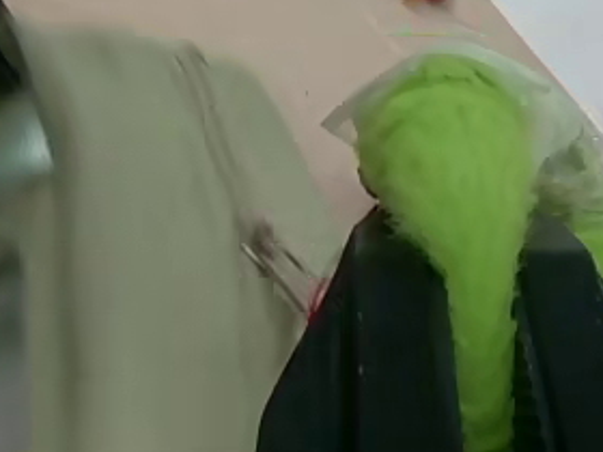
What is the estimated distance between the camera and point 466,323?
2.76 inches

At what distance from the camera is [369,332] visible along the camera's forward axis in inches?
2.59

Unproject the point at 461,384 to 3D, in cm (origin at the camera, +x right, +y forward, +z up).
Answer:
(1.3, 7.0, -1.3)

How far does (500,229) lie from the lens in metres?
0.07

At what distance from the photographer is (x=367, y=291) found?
0.07 meters

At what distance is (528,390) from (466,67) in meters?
0.03

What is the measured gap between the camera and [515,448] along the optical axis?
6.9 cm

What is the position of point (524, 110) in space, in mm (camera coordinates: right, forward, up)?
(22, 80, 11)

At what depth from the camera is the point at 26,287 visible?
7.21 inches

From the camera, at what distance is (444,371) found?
0.06 m

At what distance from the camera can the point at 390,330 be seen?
6.6 centimetres

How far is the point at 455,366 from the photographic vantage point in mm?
64

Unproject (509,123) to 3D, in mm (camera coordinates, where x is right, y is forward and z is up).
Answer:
(20, 78, 10)
